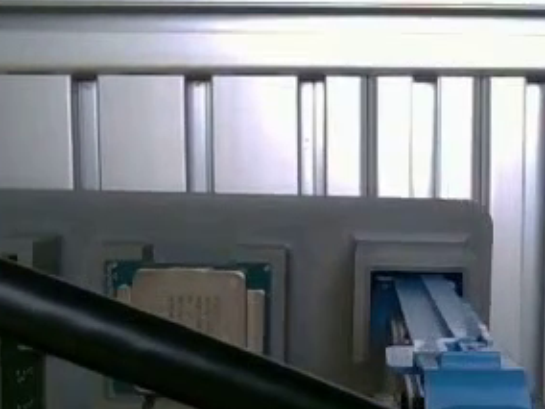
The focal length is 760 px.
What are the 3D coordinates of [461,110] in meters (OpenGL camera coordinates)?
(0.067, 0.033, -0.261)

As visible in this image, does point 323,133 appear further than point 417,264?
Yes

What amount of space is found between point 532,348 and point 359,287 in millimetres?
78

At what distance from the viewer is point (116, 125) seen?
276 mm

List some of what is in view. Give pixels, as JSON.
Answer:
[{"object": "black cable", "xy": [169, 356]}]

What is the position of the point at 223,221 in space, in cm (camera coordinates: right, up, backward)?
(-1.6, -0.6, -26.6)

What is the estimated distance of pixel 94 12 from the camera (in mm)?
277

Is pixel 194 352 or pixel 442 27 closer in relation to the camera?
pixel 194 352

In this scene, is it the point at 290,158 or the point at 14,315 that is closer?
the point at 14,315

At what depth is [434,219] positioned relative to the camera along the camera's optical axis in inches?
10.21

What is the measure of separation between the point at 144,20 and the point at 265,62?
45mm

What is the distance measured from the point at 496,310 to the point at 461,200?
1.63 inches

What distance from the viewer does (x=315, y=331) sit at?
26.1 centimetres

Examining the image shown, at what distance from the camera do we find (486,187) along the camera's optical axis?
0.26 meters

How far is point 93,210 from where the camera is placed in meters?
0.27

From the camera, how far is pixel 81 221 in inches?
10.70

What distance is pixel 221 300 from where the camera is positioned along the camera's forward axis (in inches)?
10.00

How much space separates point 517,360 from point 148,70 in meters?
0.17
